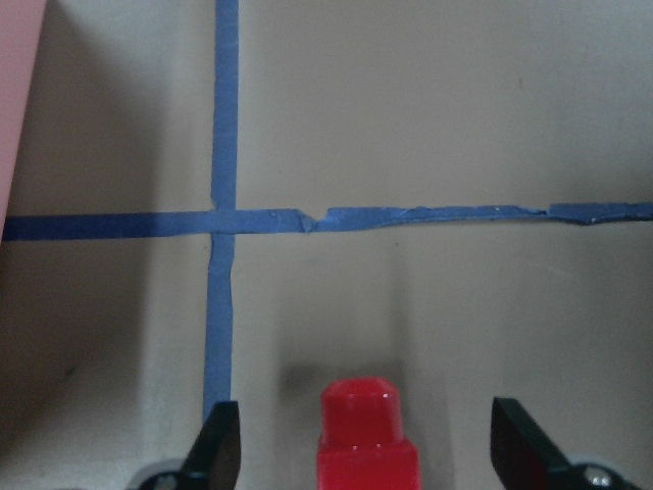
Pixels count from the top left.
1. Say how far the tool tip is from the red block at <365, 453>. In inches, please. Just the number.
0.6
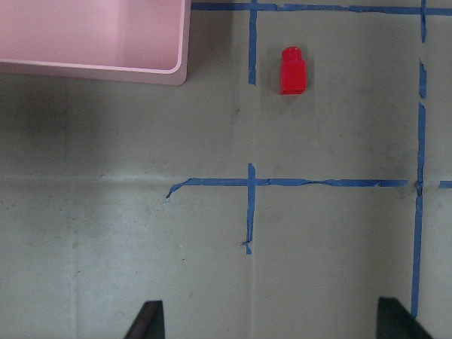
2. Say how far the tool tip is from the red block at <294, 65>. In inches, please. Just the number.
14.3
